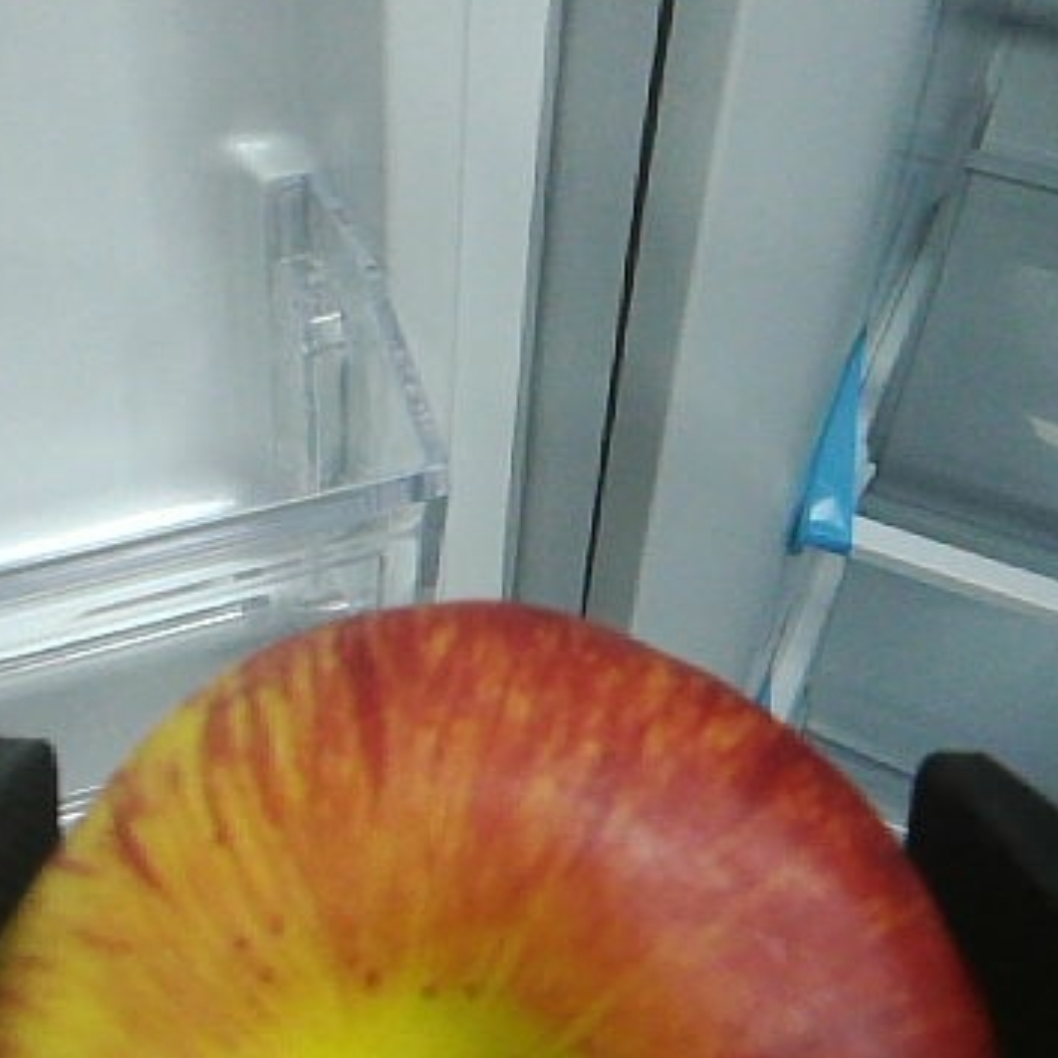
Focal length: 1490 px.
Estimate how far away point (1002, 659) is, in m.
1.117
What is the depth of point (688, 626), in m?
0.536
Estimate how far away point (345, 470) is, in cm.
28.6
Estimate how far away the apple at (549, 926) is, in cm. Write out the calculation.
True size ≈ 5.9 cm
Edges: (10, 926), (942, 926)
Size in pixels = 942 - 10 = 932 px
Depth = focal length · true size / size in pixels = 1490 · 5.9 / 932 = 9.4 cm
